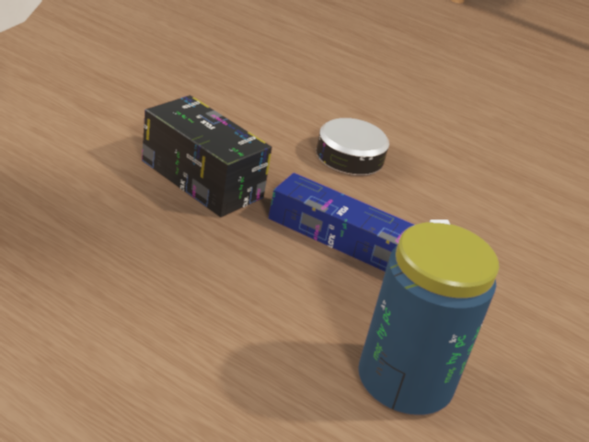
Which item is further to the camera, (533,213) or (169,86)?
(169,86)

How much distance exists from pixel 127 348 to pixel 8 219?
0.211 metres

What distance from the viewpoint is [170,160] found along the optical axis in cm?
88.9

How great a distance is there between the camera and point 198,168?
860 millimetres

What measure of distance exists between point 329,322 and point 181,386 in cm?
16.0

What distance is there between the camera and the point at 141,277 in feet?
2.521

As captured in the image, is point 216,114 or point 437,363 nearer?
point 437,363

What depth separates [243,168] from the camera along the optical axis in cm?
84.9

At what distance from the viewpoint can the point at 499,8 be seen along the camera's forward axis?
1.545 m

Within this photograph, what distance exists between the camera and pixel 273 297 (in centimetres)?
77.5

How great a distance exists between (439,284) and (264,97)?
1.851 feet

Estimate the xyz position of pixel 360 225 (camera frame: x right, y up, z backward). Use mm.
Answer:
(66, -4, -826)

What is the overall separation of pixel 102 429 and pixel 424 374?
0.253m

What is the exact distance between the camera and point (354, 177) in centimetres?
97.4

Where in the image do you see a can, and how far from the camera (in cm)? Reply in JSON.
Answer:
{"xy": [352, 146], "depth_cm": 96.0}

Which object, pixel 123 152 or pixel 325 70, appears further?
pixel 325 70

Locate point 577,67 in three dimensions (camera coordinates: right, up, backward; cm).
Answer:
(47.3, 25.6, -136.8)

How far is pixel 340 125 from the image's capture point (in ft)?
3.275
